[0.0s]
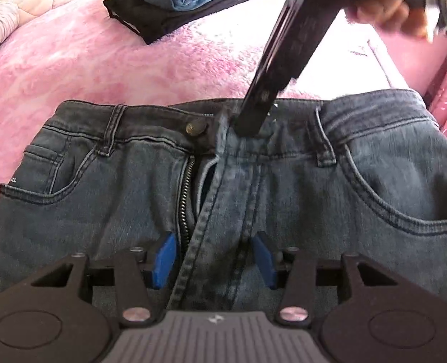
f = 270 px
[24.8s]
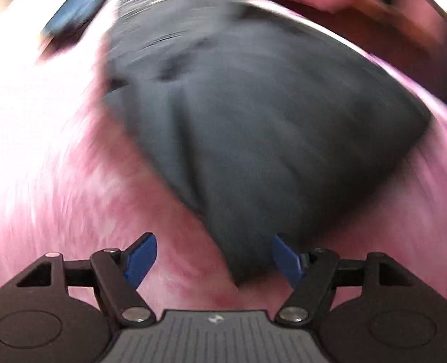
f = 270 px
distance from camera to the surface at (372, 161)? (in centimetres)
~16.2 centimeters
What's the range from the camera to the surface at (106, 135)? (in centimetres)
~33.1 centimeters
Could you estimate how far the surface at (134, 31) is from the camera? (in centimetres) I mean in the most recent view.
~36.0 centimeters
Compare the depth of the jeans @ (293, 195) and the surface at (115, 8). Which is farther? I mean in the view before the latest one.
the surface at (115, 8)
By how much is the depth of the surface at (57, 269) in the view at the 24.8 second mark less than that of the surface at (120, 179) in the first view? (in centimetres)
9.9 centimeters
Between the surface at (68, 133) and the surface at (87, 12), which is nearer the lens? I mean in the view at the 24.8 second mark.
the surface at (68, 133)
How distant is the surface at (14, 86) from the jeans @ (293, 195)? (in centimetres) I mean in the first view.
~45.8 centimeters
